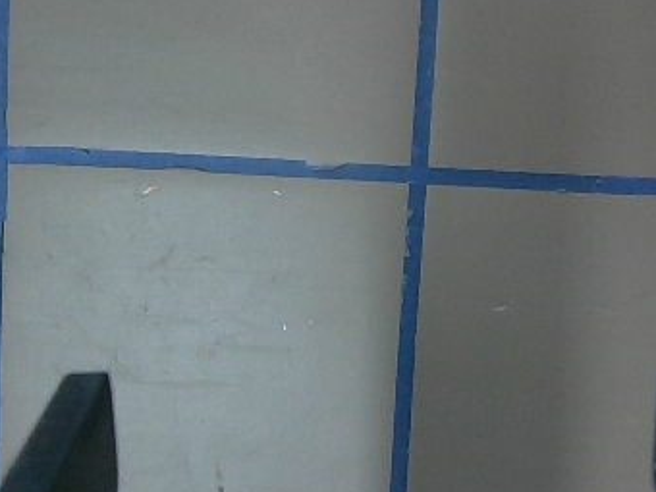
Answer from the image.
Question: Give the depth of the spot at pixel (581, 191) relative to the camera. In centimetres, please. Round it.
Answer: approx. 51 cm

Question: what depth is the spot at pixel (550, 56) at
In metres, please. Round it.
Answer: approx. 0.50 m

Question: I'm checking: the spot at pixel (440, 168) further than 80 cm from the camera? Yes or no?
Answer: no

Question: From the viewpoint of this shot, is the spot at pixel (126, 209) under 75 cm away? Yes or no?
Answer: yes

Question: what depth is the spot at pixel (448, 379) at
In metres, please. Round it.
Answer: approx. 0.52 m

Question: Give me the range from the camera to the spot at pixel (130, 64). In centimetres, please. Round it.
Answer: approx. 49 cm

